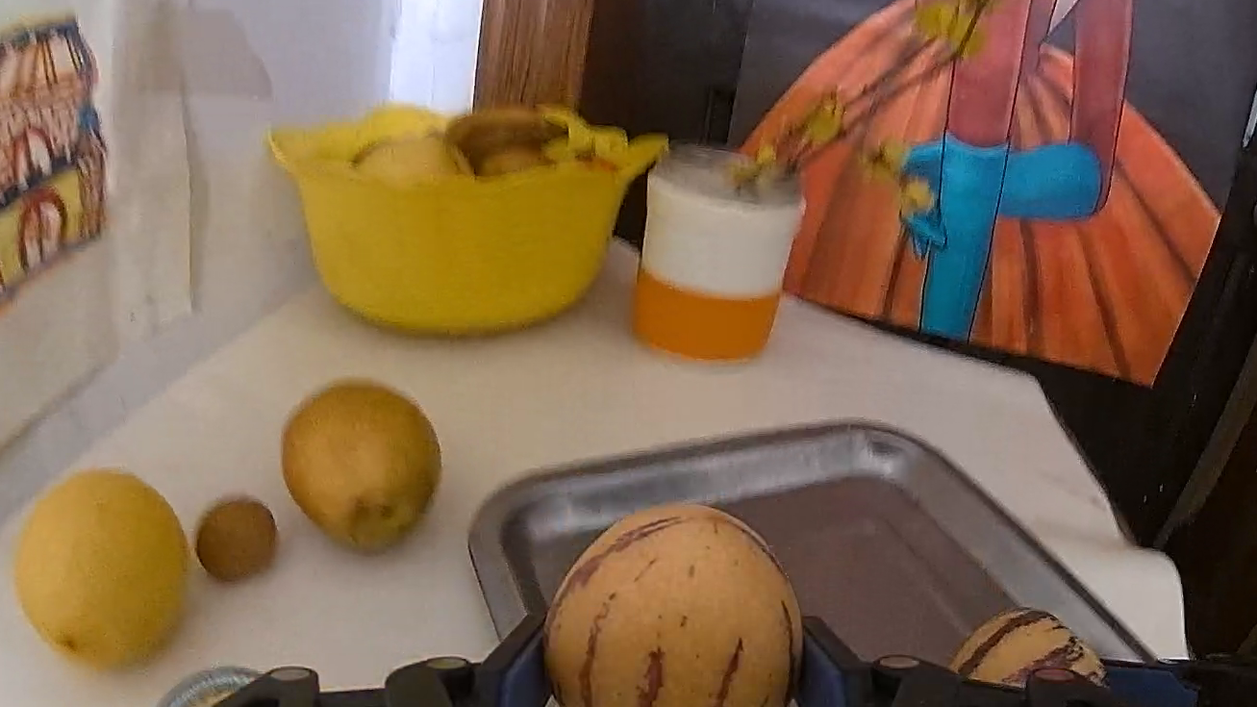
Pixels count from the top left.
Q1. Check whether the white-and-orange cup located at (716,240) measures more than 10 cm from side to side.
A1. No

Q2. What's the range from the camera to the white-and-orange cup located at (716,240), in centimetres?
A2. 32.6 cm

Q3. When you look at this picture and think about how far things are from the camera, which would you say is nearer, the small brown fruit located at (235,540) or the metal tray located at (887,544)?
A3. The small brown fruit

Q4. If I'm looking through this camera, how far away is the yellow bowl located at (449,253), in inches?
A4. 11.7 in

